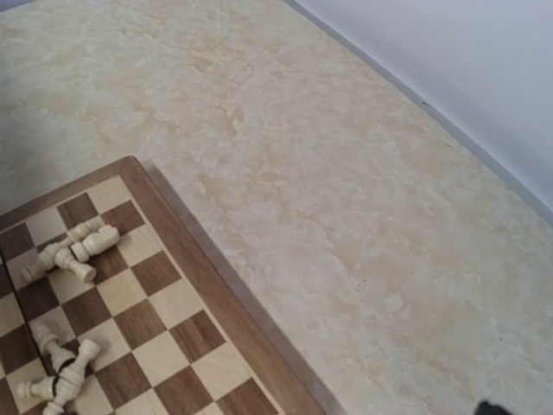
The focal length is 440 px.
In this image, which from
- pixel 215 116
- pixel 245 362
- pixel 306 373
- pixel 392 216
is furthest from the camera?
pixel 215 116

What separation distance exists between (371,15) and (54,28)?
1.519ft

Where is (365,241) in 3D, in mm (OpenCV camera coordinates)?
(83, 30, 389)

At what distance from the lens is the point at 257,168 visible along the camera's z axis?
1.430ft

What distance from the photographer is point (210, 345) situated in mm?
297

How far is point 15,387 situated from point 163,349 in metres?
0.109

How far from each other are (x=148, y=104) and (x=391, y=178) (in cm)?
28.4

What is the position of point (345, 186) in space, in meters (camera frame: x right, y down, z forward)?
(0.071, -0.021, 0.427)

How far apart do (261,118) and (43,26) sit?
0.399 meters

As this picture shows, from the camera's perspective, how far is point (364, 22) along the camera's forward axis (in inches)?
22.42

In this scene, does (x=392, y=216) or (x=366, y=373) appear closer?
(x=366, y=373)

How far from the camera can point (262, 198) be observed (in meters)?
0.413

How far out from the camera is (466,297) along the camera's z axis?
0.357 m

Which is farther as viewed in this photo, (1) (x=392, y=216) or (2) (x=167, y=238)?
(1) (x=392, y=216)

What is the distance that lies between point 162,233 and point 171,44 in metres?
0.331

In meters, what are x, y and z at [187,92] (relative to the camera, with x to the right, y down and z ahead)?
(-0.101, -0.136, 0.507)

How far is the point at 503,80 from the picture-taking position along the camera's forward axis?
42.8 cm

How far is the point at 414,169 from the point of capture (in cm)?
44.7

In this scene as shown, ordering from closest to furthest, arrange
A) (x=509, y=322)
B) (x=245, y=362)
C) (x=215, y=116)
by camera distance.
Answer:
(x=245, y=362) < (x=509, y=322) < (x=215, y=116)

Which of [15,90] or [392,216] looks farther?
[15,90]

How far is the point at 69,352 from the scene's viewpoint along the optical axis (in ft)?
0.902

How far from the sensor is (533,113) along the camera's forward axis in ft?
1.354

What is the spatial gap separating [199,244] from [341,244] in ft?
0.409
